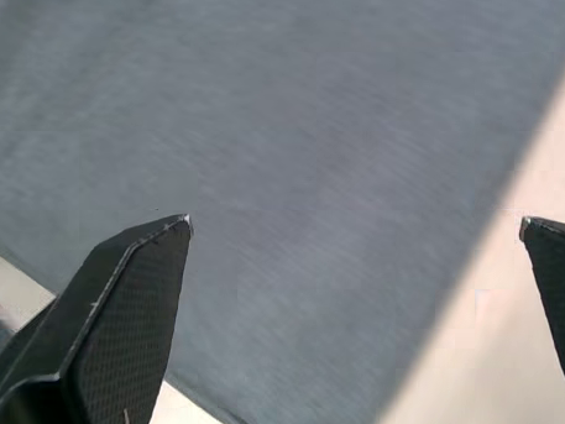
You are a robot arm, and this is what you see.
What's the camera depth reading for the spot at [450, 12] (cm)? Somewhere near 24.3 cm.
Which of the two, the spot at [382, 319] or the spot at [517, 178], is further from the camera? The more distant is the spot at [517, 178].
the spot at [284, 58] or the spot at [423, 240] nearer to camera That's the spot at [423, 240].
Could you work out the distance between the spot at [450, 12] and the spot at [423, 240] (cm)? Roughly 12.6 cm in a straight line.
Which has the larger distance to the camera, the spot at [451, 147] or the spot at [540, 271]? That's the spot at [451, 147].
